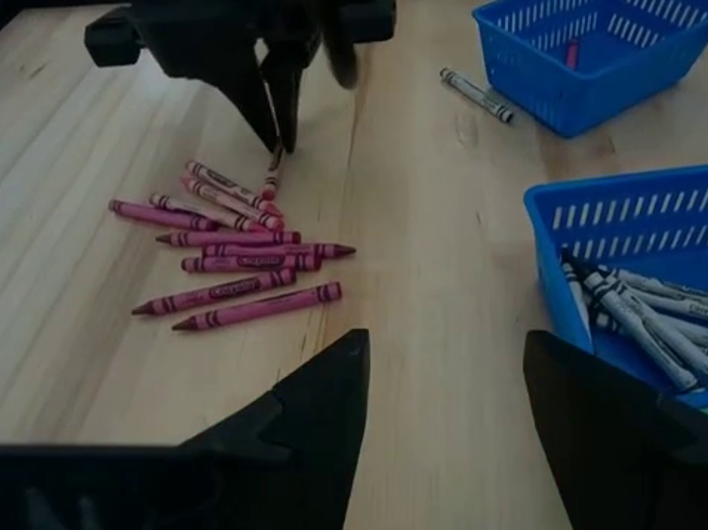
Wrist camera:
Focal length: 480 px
Prompt: With image rows numbered from the top starting at zero, is the row number of the magenta crayon seen at (326, 293) smaller than that of the silver-grey crayon seen at (455, 80)?
Response: no

Prompt: If this photo is mirrored horizontally, which side of the silver-grey crayon seen at (455, 80) will the magenta crayon seen at (326, 293) be on, left or right?
Response: right

Prompt: After a 180-degree roll of the camera about its lens axis, is the red-brown crayon seen at (135, 212) pictured to the left or right of the silver-grey crayon seen at (455, 80)?
Response: right

Prompt: Pulling a string tight with the red-brown crayon seen at (135, 212) as the anchor and the magenta crayon seen at (326, 293) as the far end, which way does it stretch in the image, right or left?
Response: right

